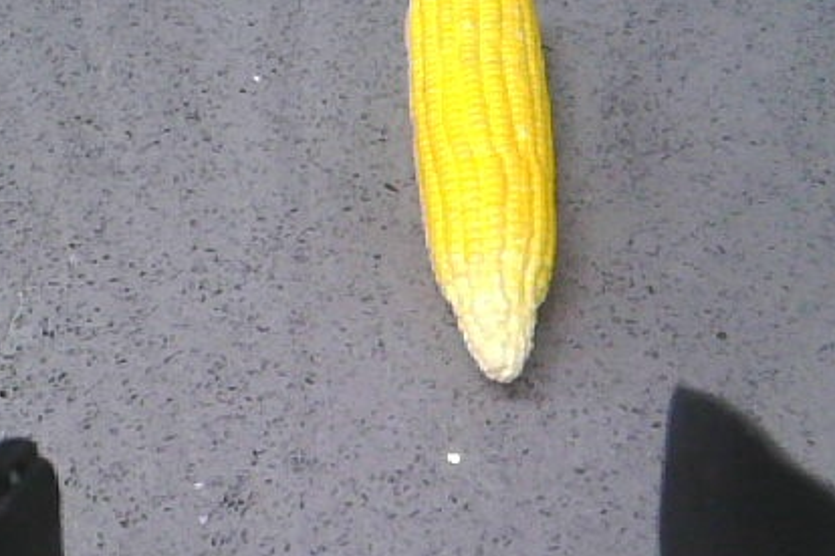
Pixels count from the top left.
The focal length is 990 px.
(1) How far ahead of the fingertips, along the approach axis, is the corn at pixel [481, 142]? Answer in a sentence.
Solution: Along the gripper's pointing direction, the corn at pixel [481, 142] lies ahead of the fingertips by 220 mm.
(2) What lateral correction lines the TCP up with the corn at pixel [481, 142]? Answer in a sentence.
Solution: The lateral shift required before the jaws line up with the corn at pixel [481, 142] is 39 mm to the right.
